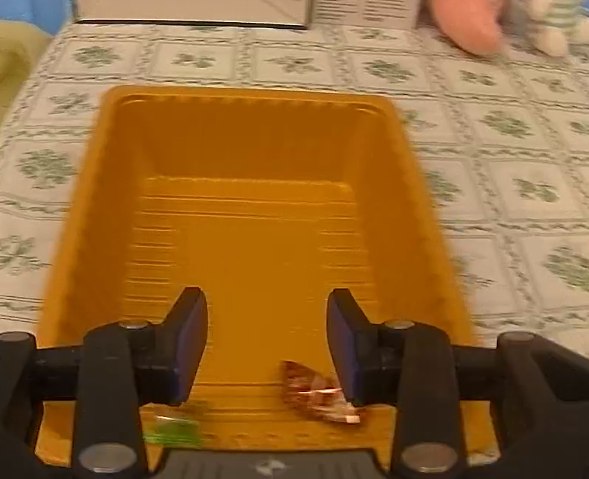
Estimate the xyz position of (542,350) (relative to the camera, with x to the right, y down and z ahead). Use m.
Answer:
(0.044, 0.021, 0.090)

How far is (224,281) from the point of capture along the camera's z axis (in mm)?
351

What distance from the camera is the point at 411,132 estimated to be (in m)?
0.473

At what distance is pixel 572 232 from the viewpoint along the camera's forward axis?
1.347ft

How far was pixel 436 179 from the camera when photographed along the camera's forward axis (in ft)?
1.440

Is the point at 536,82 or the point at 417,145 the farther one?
the point at 536,82

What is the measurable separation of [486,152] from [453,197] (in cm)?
7.4

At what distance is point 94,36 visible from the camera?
538mm

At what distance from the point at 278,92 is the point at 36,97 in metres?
0.236

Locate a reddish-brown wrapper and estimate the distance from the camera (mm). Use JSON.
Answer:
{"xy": [319, 394], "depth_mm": 290}

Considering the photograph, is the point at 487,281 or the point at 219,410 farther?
the point at 487,281

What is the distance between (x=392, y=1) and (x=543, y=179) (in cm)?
28.9

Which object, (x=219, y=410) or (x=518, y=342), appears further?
(x=219, y=410)

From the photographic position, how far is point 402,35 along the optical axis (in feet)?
1.994

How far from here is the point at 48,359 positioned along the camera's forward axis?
0.300ft

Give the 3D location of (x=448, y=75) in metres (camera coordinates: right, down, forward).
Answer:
(0.166, -0.171, 0.551)

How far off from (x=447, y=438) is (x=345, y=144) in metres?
0.351

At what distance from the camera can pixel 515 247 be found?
0.395 meters
